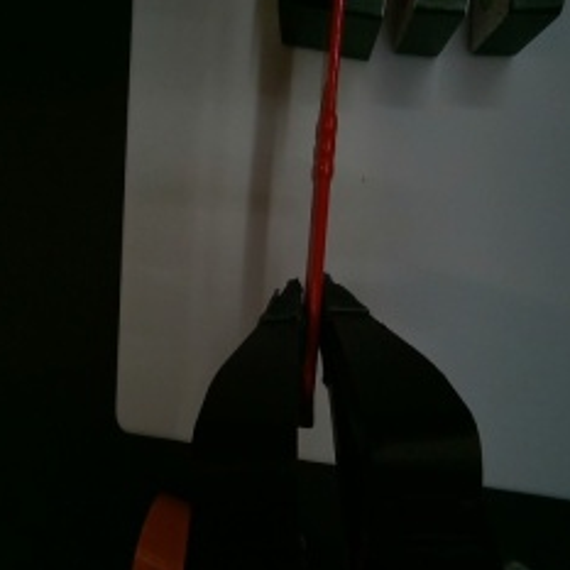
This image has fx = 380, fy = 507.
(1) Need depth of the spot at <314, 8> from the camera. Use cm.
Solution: That's 15.2 centimetres.
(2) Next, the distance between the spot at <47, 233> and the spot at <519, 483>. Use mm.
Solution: I'd say 262 millimetres.
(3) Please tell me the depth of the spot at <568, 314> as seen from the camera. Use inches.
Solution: I'd estimate 7.3 inches.
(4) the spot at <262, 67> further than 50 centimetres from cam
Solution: No.
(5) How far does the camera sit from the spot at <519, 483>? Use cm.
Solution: Looks like 19.5 centimetres.
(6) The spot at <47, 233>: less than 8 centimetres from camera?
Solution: No.
